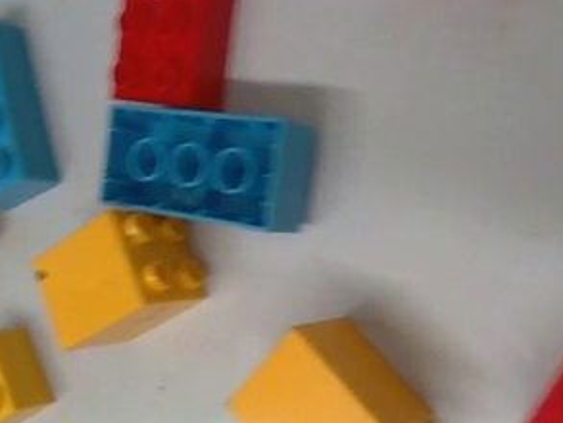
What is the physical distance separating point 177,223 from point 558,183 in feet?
0.38

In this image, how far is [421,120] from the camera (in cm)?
21.2

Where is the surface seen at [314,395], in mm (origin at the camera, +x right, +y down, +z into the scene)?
(8, 47, 190)

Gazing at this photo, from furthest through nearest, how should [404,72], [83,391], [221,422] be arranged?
[83,391], [221,422], [404,72]

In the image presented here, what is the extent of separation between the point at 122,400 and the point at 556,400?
0.16m

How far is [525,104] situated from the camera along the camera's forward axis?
198 mm

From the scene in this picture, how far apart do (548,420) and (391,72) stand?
0.10 m

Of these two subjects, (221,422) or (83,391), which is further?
(83,391)

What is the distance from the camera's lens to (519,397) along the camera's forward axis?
19.4 cm

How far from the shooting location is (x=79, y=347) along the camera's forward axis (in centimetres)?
23.7

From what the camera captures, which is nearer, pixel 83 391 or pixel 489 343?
pixel 489 343

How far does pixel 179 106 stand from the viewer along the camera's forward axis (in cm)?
23.5

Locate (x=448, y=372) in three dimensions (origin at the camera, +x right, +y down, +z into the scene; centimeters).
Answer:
(4.6, 4.4, 20.4)

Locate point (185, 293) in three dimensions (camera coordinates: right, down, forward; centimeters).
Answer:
(-3.0, 2.6, 23.6)

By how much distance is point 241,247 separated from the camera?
240 millimetres

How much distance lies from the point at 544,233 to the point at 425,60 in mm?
58

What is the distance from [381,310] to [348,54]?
7.5 cm

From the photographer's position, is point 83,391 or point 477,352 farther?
point 83,391

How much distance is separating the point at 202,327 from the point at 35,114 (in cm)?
10.4

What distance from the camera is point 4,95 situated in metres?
0.27

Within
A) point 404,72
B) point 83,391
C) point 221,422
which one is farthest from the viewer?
point 83,391

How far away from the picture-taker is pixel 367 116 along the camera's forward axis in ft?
0.72

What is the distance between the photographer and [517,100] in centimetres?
19.9
